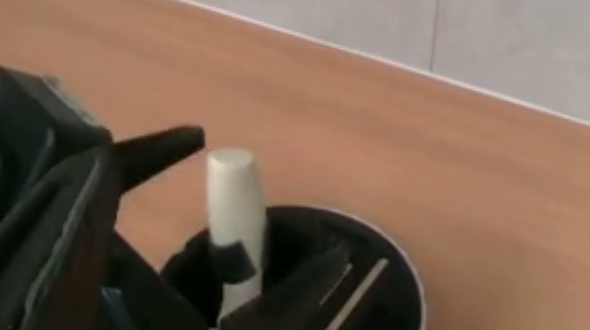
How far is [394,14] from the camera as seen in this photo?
0.840m

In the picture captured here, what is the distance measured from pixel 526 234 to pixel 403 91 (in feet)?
0.870

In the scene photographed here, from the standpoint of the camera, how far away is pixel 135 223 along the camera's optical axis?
0.709 m

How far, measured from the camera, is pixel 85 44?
1.001m

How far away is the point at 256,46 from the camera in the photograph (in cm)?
97.4

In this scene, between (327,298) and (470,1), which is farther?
(470,1)

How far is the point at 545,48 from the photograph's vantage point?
0.760 metres

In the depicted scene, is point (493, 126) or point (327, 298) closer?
point (327, 298)

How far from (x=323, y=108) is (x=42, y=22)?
45.7cm

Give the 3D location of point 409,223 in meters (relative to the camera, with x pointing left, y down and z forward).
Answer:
(-0.117, 0.060, 0.715)

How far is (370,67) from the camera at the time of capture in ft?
3.022

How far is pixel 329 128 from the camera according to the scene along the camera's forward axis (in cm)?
84.0

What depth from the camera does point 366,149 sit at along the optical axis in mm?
806

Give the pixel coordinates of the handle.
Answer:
(236, 212)

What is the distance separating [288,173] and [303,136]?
2.62 inches

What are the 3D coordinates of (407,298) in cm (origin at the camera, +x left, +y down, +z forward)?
(-6.3, 7.5, 39.0)

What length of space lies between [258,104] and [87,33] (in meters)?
0.305
